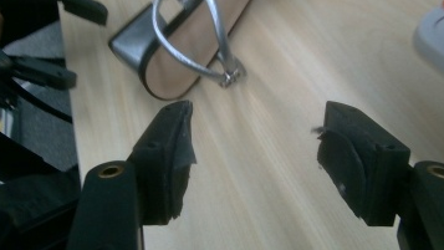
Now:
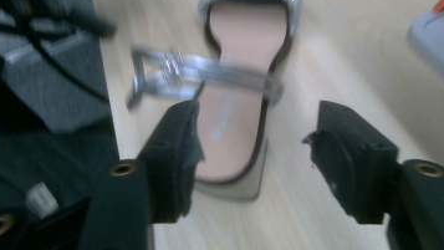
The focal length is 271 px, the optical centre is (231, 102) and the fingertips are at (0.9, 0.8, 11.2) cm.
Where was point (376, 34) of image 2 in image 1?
[375, 42]
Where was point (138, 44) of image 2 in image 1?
[108, 83]
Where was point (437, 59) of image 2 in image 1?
out of view
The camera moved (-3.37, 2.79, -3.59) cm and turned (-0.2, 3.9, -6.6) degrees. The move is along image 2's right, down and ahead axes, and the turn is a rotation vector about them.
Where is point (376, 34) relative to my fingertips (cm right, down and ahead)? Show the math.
Same point in image 1: (375, 42)
Lens distortion: small
With the camera's turn undone = (375, 42) rotated by (0.2, -3.9, 6.6) degrees = (358, 58)
Shift in y = 58 − 34 = 24 px
Pixels from centre = 58 − 102 = -44 px
Depth = (focal length × move down − pixels from centre × move ahead) ÷ shift = (271 × 2.79 − (-44) × (-3.59)) ÷ 24 = (756.09 − 157.96) ÷ 24 = 598.13 ÷ 24 = 24.9 cm
Right of the camera ≈ 13.4 cm
Down from the camera ≈ -6.4 cm
Offset = (right, down, depth) − fingertips = (13.4, -6.4, 24.9) − (0.9, 0.8, 11.2) = (12.5, -7.2, 13.7) cm
Between the fingers? no
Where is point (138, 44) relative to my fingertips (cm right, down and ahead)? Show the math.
Same point in image 1: (108, 83)
Lens distortion: small
With the camera's turn undone = (108, 83) rotated by (0.2, -3.9, 6.6) degrees = (88, 66)
Shift in x = 88 − 138 = -50 px
Pixels from centre = 88 − 231 = -143 px
Depth = (focal length × move right − pixels from centre × move ahead) ÷ shift = (271 × (-3.37) − (-143) × (-3.59)) ÷ (-50) = (-913.27 − 513.37) ÷ (-50) = -1426.64 ÷ (-50) = 28.5 cm
Right of the camera = (x − centre x) × depth ÷ focal length = (138 − 231) × 28.5 ÷ 271 = -9.8 cm
Down from the camera = (y − centre y) × depth ÷ focal length = (44 − 102) × 28.5 ÷ 271 = -6.1 cm
Offset = (right, down, depth) − fingertips = (-9.8, -6.1, 28.5) − (0.9, 0.8, 11.2) = (-10.7, -6.9, 17.3) cm
Between the fingers? no
